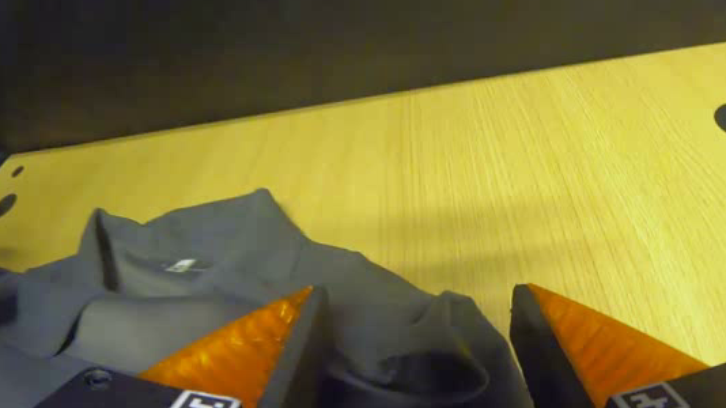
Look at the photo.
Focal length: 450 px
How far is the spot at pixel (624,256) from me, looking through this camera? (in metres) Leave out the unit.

0.231

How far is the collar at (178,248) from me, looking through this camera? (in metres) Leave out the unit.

0.318

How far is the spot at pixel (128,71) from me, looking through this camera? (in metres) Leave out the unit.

0.372

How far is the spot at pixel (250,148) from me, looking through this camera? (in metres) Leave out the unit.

0.411

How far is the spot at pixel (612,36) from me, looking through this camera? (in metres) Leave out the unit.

0.335

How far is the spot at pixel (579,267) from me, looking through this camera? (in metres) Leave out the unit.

0.237

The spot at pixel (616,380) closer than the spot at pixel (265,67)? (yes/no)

yes

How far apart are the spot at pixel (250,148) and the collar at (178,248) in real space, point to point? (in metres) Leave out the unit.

0.141

